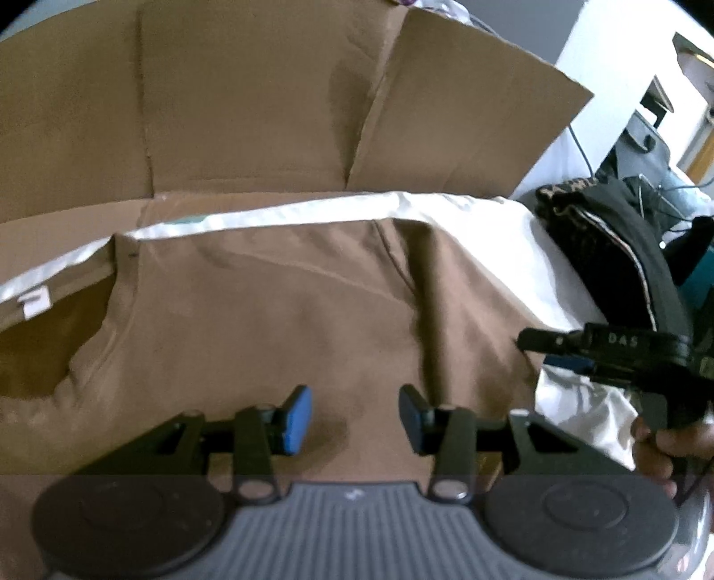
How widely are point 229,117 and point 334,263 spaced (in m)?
0.168

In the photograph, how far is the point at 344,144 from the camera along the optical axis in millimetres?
290

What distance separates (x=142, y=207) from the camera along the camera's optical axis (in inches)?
10.48

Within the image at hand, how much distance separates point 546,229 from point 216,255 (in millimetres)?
366

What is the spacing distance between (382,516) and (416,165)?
33.2cm

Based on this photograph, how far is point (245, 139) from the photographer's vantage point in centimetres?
26.2

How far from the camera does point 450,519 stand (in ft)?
0.157

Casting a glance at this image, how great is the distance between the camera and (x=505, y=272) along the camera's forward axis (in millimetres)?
284

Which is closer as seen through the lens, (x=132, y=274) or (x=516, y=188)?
(x=132, y=274)

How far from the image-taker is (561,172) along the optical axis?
376 millimetres

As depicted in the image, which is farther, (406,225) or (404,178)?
(404,178)

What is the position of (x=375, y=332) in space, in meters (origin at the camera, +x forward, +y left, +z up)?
(0.218, -0.013, -0.014)

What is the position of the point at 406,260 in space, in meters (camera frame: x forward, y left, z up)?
(0.262, -0.041, 0.041)

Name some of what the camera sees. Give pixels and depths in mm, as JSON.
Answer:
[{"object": "brown shirt", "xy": [277, 321], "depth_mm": 204}]

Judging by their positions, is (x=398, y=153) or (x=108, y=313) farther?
(x=398, y=153)

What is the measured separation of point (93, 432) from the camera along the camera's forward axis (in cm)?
13.1

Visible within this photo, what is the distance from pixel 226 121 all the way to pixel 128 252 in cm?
14.6

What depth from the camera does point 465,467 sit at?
6.3 cm
